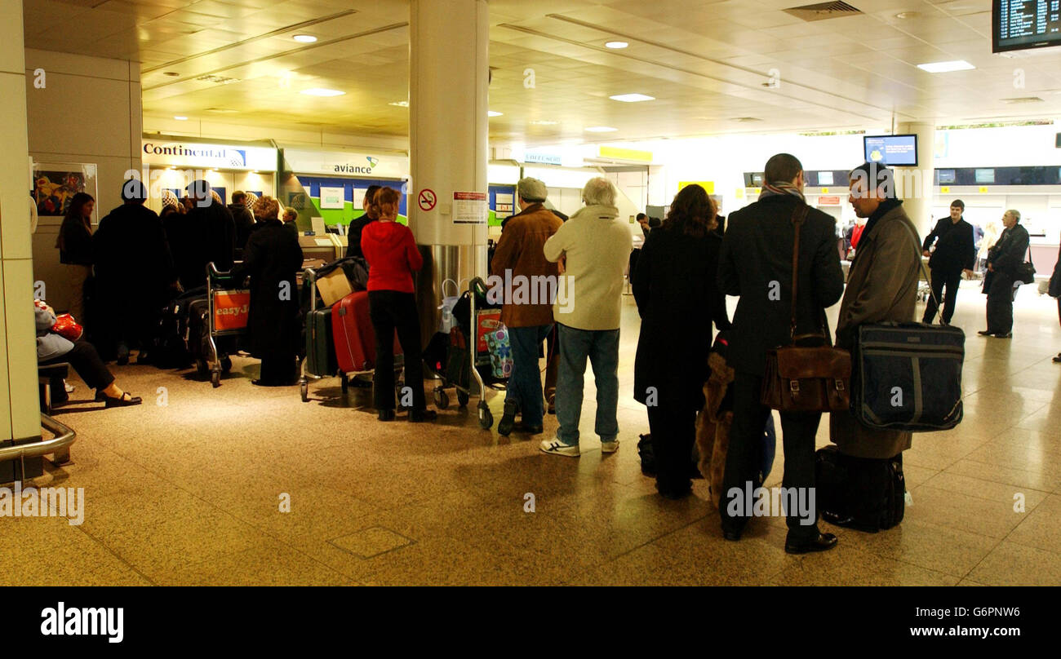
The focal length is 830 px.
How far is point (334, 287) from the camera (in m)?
6.820
